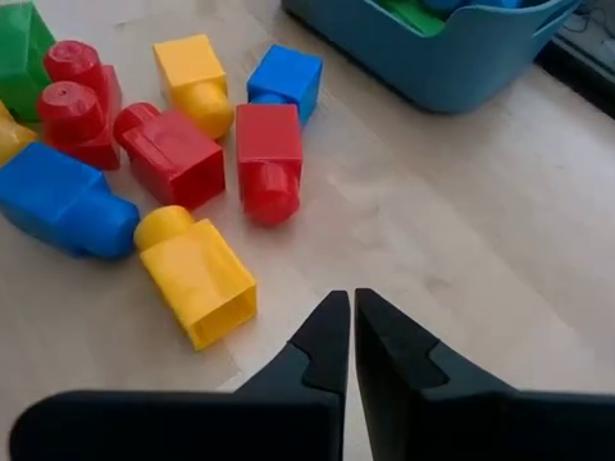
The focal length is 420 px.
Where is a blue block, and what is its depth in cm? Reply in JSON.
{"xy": [49, 191], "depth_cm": 17.3}
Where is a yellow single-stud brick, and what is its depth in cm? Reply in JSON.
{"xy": [192, 74], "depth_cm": 22.1}
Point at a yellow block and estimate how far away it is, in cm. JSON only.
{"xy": [206, 282], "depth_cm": 15.9}
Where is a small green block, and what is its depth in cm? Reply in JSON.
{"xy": [9, 44], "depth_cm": 21.7}
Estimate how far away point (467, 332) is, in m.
0.192
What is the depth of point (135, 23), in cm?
29.0
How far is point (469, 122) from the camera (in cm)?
27.2
